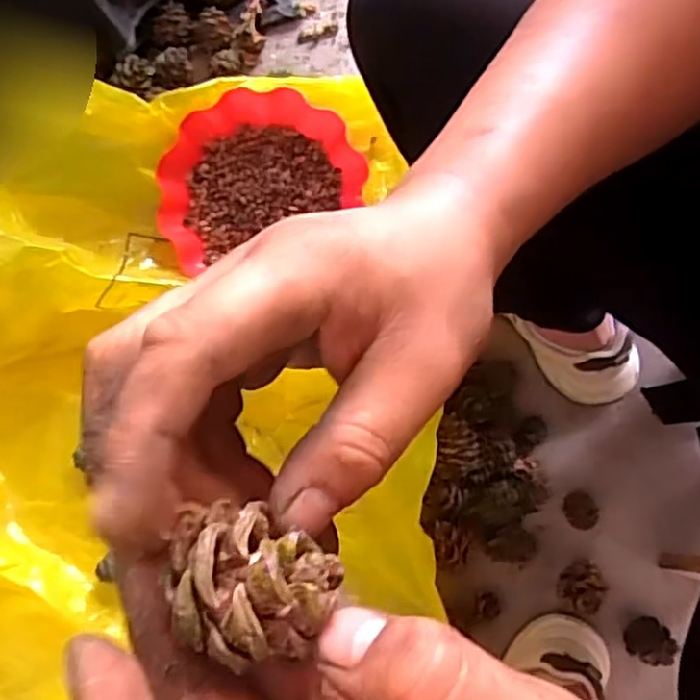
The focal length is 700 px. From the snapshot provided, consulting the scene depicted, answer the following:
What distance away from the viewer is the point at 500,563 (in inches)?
29.32

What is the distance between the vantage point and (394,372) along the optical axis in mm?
193

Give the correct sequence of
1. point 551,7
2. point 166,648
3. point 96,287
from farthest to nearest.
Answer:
1. point 96,287
2. point 551,7
3. point 166,648

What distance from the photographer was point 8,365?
0.794 meters

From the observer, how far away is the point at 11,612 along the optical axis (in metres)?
0.736

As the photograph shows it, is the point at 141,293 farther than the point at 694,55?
Yes

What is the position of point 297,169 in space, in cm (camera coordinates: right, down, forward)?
(-6.1, -21.1, 81.6)

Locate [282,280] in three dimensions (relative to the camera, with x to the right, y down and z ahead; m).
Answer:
(-0.017, -0.018, 0.179)

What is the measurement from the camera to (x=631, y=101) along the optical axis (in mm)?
290

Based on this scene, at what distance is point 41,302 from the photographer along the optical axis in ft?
2.487

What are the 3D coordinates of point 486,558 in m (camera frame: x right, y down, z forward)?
(0.145, 0.222, 0.742)

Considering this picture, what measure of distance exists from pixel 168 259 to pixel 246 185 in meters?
0.125

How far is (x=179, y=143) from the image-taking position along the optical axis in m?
0.800

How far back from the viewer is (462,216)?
23.1 centimetres

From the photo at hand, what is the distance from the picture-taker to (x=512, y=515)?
0.724m

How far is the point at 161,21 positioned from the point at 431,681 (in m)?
0.897

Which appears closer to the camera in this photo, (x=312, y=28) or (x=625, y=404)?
(x=625, y=404)

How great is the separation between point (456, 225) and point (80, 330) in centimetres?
66.1

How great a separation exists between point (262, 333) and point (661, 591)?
71.2 centimetres

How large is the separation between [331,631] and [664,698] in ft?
2.326

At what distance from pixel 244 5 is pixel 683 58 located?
0.728 m

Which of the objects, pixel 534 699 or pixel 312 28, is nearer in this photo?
pixel 534 699

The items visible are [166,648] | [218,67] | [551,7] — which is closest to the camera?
[166,648]
